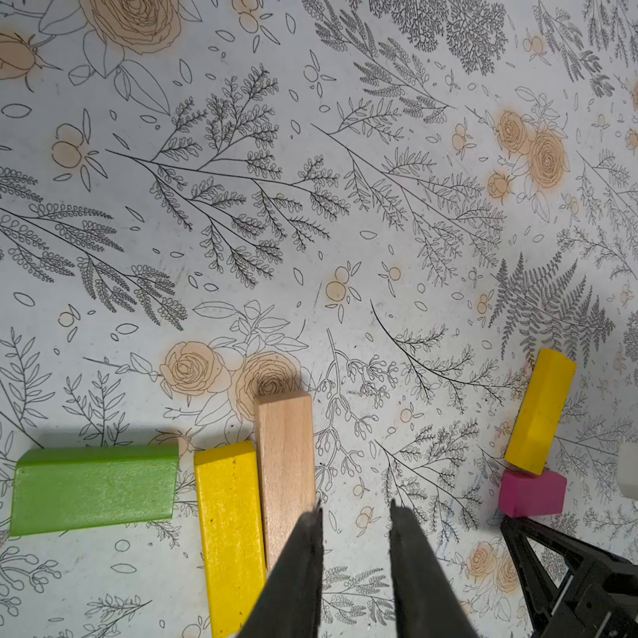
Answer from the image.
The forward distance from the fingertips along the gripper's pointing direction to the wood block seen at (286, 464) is 8.0 cm.
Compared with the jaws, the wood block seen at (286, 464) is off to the left.
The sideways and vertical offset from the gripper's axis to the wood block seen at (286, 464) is 3.4 cm left and 6.7 cm down.
